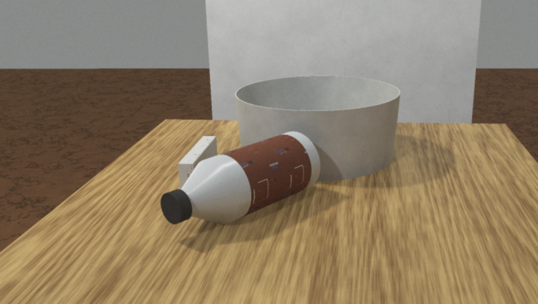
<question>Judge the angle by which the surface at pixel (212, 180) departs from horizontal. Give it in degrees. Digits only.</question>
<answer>46</answer>
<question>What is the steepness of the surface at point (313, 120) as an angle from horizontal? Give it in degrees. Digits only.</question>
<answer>87</answer>
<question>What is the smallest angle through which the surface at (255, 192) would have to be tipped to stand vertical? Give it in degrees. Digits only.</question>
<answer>0</answer>
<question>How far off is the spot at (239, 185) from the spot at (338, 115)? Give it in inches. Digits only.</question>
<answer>6.5</answer>
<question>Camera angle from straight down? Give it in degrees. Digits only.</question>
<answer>72</answer>
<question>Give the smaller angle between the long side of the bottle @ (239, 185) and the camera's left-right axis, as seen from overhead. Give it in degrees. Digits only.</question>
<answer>46</answer>
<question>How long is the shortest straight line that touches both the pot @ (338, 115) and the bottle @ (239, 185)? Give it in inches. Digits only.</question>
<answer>0.3</answer>
